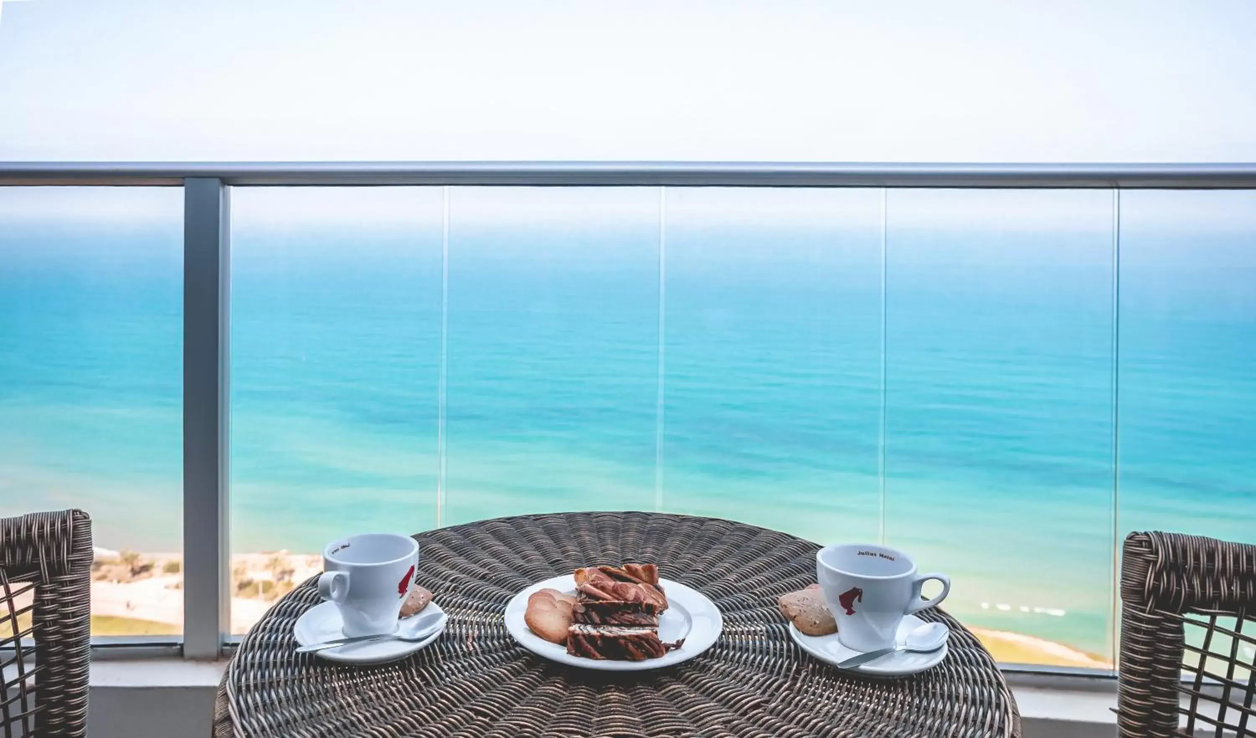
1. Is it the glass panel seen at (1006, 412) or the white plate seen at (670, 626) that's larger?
the glass panel
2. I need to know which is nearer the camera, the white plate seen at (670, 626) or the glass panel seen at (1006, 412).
the white plate
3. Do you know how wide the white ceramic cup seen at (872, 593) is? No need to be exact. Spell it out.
ten centimetres
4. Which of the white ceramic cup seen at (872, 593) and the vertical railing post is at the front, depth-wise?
the white ceramic cup
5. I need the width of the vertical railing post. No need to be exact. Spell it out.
eight centimetres
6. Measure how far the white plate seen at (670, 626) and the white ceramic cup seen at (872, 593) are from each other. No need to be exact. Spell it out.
twenty centimetres
